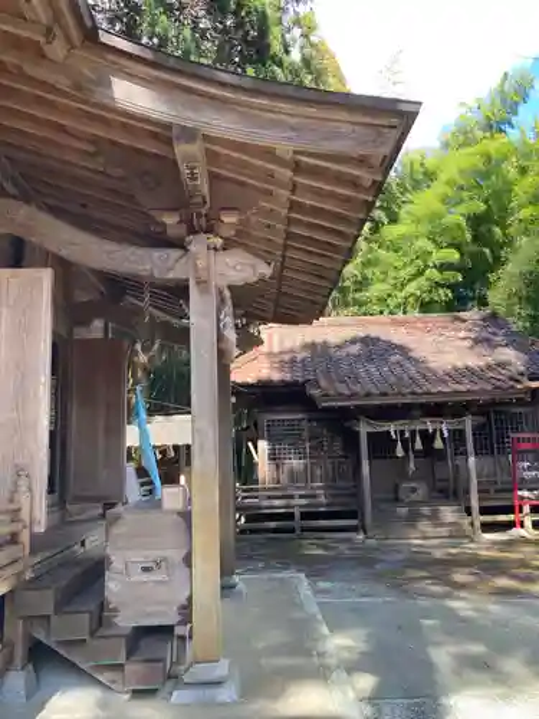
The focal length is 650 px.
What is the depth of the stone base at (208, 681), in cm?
365.0
